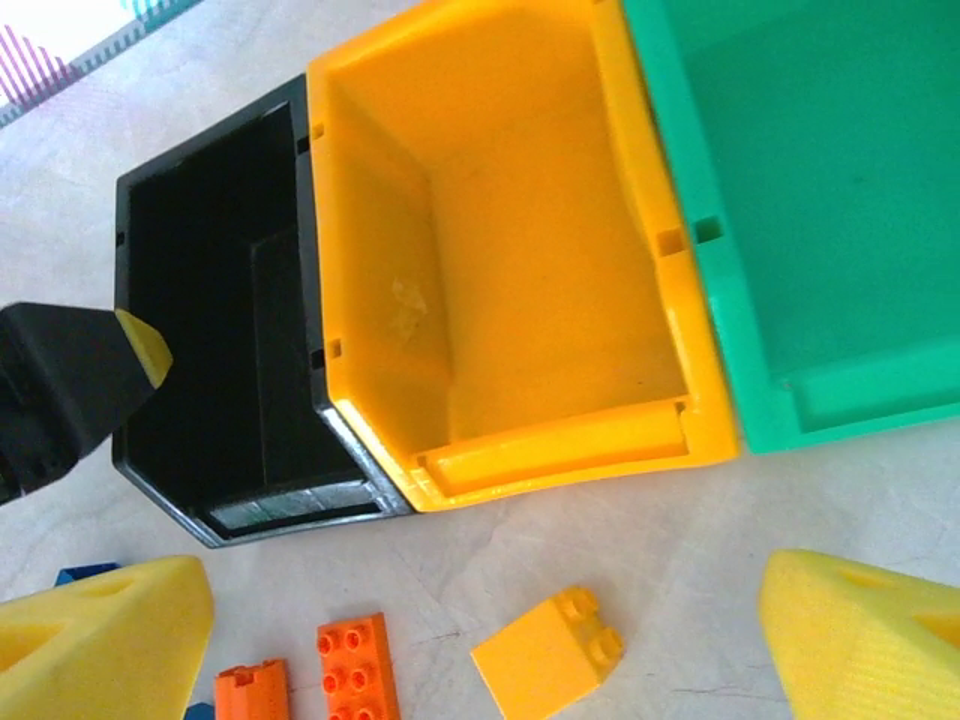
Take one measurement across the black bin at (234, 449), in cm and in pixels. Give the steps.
Actual size: about 18.3 cm
Edge pixels: (178, 145), (274, 533)
Size in pixels = sqrt((274 - 178)^2 + (533 - 145)^2) = 400 px
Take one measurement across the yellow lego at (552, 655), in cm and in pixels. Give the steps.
Actual size: about 4.7 cm
Edge pixels: (493, 693), (603, 624)
Size in pixels = sqrt((603 - 493)^2 + (693 - 624)^2) = 130 px
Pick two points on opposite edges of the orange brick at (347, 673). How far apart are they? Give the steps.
Actual size: about 3.1 cm
Edge pixels: (323, 677), (392, 666)
Size in pixels = sqrt((392 - 323)^2 + (677 - 666)^2) = 70 px
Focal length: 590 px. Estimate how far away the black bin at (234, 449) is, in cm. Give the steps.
Depth = focal length * actual size / size in pixels = 590 * 18.3 / 400 = 27.0 cm
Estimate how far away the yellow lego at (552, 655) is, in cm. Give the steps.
Depth = focal length * actual size / size in pixels = 590 * 4.7 / 130 = 21.3 cm
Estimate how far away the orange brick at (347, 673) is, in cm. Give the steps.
Depth = focal length * actual size / size in pixels = 590 * 3.1 / 70 = 26.1 cm
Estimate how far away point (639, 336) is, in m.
0.233
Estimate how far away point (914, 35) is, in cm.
21.3
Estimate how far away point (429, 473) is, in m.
0.216
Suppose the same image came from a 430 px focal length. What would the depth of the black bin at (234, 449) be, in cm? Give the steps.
Depth = focal length * actual size / size in pixels = 430 * 18.3 / 400 = 19.7 cm
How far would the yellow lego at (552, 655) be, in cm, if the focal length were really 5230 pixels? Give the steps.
Depth = focal length * actual size / size in pixels = 5230 * 4.7 / 130 = 189.1 cm
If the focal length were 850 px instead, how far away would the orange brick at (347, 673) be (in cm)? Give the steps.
Depth = focal length * actual size / size in pixels = 850 * 3.1 / 70 = 37.6 cm
